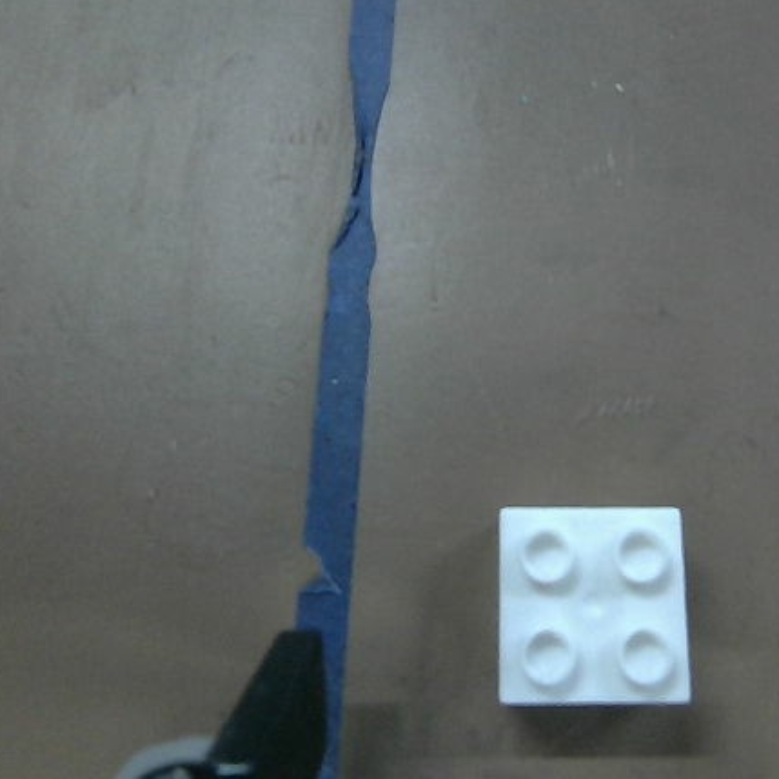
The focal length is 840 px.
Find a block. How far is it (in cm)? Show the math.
Location: (592, 616)
Opposite edges: (594, 507), (594, 703)
Apparent size = 703 - 507 = 196 px
Actual size ≈ 3.2 cm
Distance = focal length · actual size / apparent size = 840 · 3.2 / 196 = 13.7 cm
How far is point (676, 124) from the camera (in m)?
0.19
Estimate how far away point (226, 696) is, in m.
0.16
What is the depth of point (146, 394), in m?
0.17
